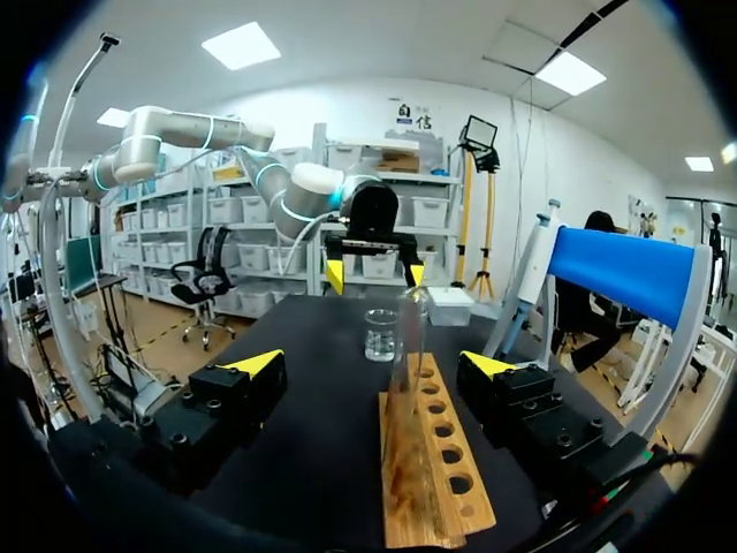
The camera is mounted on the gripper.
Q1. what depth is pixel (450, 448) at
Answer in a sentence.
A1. Along the camera's viewing axis, pixel (450, 448) is 15.2 centimeters out.

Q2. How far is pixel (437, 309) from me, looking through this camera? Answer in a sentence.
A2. Seen from the camera, pixel (437, 309) lies at a depth of 57.9 centimeters.

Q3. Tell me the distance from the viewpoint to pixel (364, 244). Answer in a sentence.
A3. The image puts pixel (364, 244) at a depth of 35.4 centimeters.

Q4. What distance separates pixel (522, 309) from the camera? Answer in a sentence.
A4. The distance between the lens and pixel (522, 309) is 28.0 centimeters.

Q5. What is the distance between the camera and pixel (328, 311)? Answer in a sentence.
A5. From the viewpoint of this photo, pixel (328, 311) is 66.1 centimeters away.

